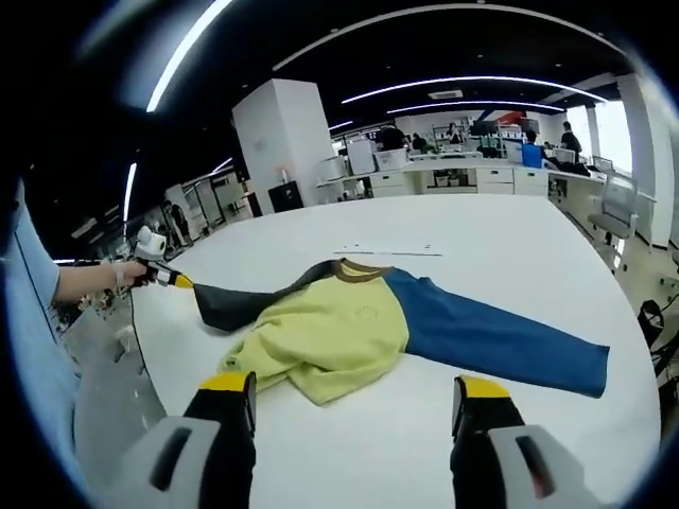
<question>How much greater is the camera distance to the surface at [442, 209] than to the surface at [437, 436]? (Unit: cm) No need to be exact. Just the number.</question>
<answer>58</answer>
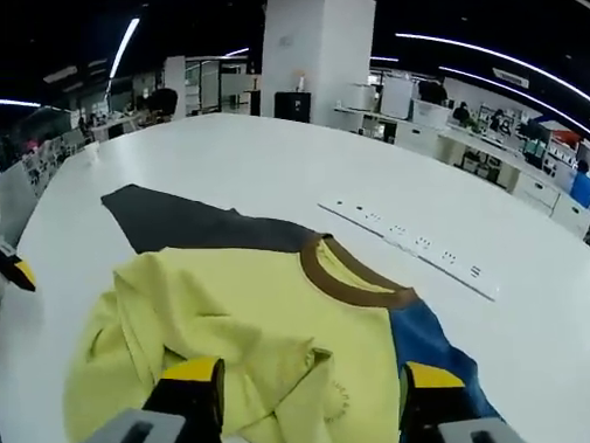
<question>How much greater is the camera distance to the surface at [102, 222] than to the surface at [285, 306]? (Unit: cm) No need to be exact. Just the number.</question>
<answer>13</answer>
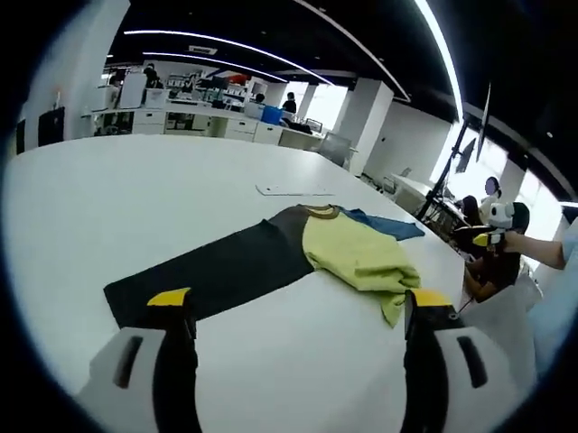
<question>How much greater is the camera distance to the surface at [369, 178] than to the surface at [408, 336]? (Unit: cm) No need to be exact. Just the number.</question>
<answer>472</answer>
